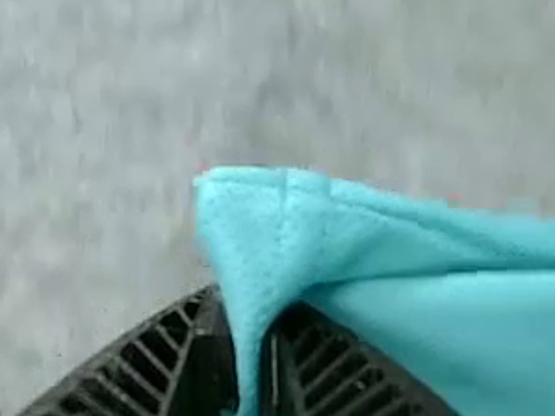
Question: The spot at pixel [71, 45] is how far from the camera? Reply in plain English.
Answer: Somewhere near 273mm.

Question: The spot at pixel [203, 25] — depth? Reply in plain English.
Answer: Its depth is about 275mm.

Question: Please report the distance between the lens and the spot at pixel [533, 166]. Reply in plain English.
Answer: The spot at pixel [533, 166] sits about 244mm away.

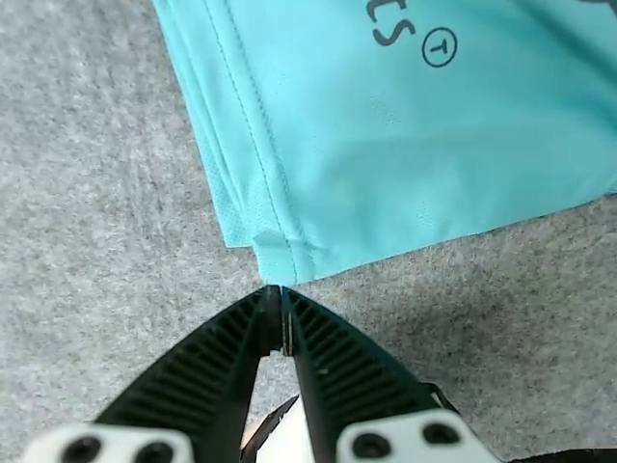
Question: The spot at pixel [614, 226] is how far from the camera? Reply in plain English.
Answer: Somewhere near 171mm.

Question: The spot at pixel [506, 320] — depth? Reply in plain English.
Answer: Its depth is about 190mm.

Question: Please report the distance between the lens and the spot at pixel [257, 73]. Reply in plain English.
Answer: The spot at pixel [257, 73] sits about 149mm away.

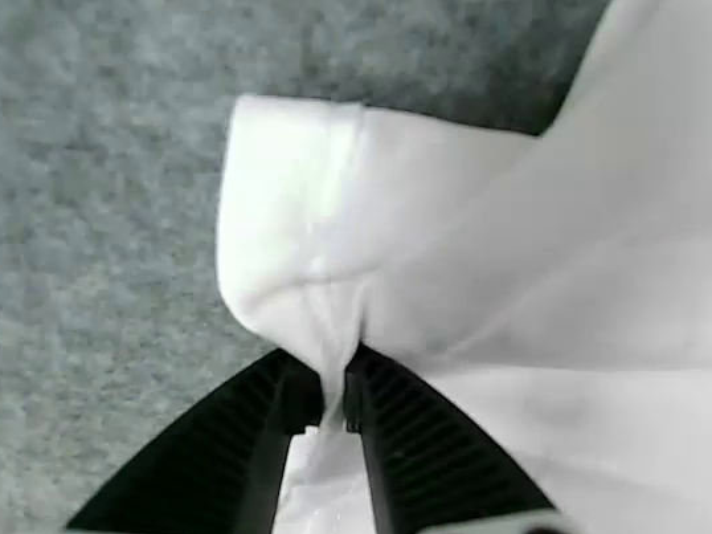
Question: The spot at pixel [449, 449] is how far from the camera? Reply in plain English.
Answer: Somewhere near 97mm.

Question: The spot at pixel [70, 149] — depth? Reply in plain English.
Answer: Its depth is about 86mm.

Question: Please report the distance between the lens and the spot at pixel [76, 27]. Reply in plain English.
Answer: The spot at pixel [76, 27] sits about 75mm away.

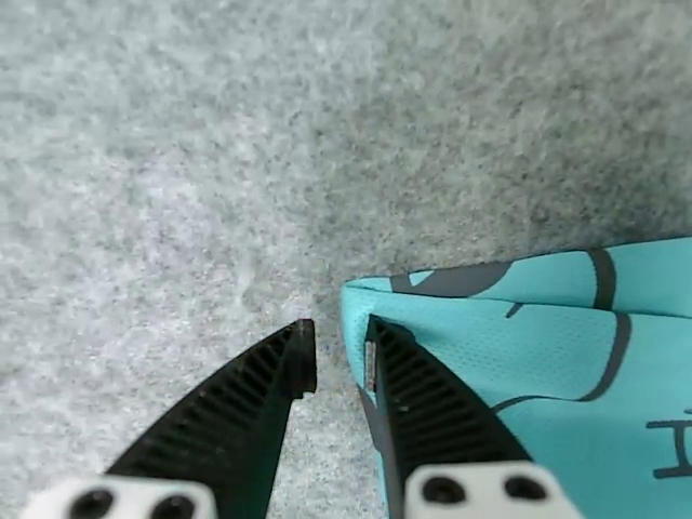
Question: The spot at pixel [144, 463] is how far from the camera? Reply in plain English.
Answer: Somewhere near 81mm.

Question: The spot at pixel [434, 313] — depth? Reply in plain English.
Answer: Its depth is about 123mm.

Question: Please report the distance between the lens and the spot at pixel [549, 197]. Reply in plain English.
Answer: The spot at pixel [549, 197] sits about 118mm away.

